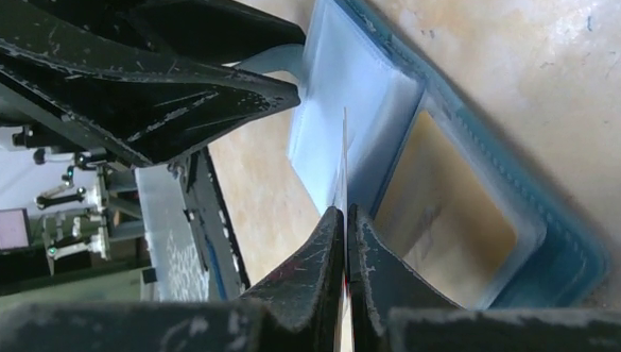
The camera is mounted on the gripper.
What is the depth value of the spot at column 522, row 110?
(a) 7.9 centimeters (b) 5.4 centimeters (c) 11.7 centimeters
c
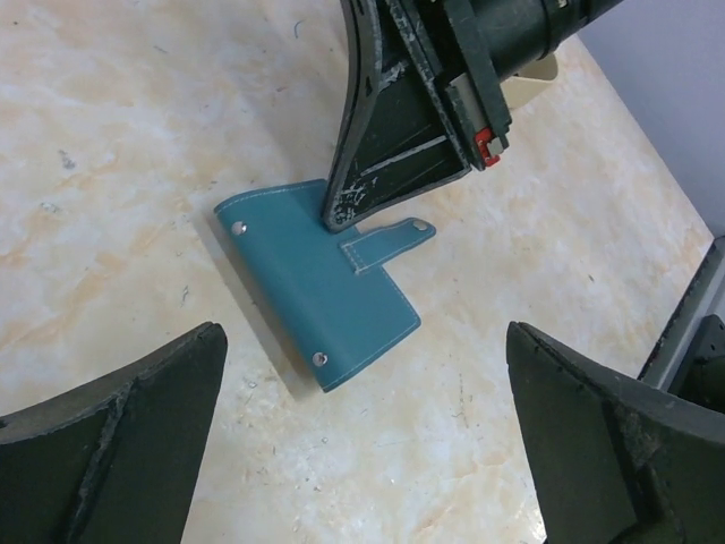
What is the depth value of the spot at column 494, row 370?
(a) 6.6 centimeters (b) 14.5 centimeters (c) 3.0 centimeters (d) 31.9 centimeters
d
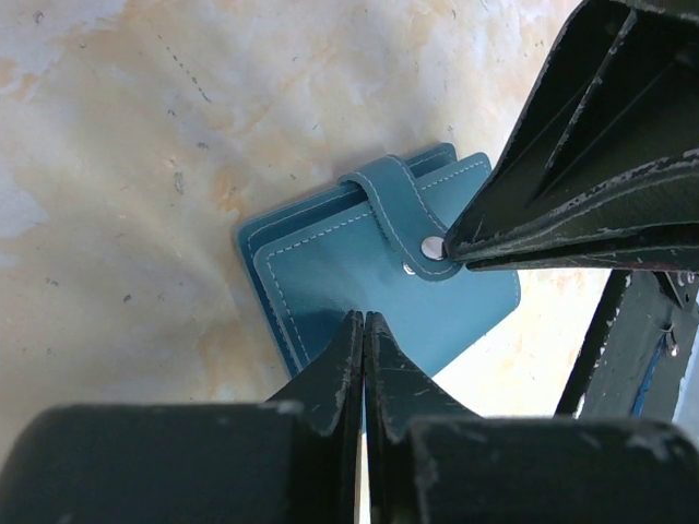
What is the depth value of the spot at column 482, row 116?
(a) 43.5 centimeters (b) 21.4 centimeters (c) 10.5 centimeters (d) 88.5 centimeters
b
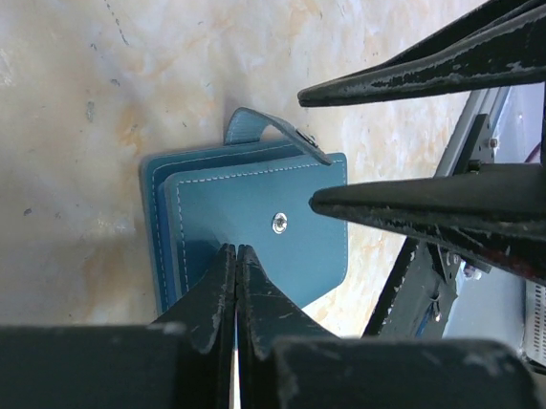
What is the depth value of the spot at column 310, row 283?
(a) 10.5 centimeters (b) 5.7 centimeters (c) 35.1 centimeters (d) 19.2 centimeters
d
